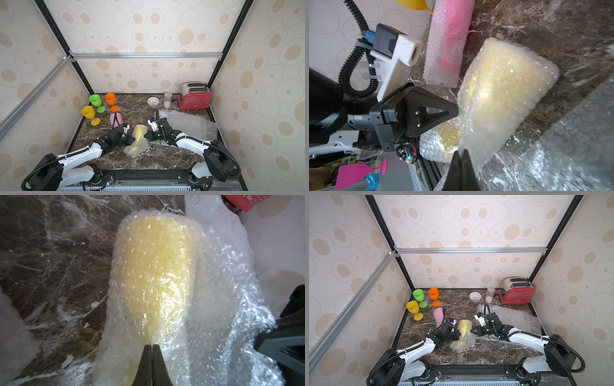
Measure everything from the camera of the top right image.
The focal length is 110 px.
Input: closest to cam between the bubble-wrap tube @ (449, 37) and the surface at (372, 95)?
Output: the surface at (372, 95)
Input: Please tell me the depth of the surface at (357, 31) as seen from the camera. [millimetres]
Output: 435 mm
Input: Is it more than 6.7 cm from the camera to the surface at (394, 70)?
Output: yep
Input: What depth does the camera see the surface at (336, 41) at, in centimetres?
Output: 41.5 cm
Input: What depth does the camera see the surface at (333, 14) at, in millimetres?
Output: 385 mm
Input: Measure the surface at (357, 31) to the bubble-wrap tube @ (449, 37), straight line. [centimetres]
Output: 45.6 cm
